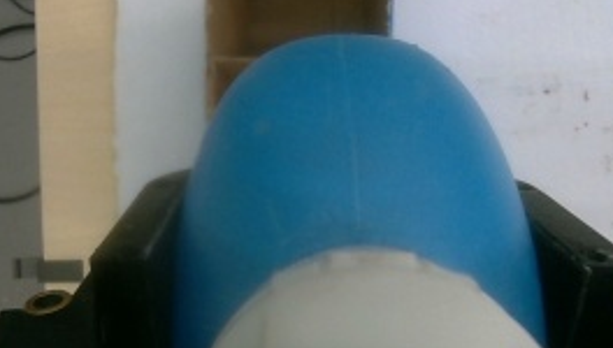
[request] Work out whether the point at x=63, y=237 or the point at x=12, y=3 is the more distant one. Tell me briefly.
[reply] Looks like the point at x=12, y=3.
[request] From where the camera is, is the point at x=221, y=77 the more distant one compared to the point at x=40, y=49? Return a boolean.
[reply] False
[request] the depth at the point at x=126, y=100? No need to be exact. Tell me briefly.
[reply] Roughly 45 cm from the viewpoint.
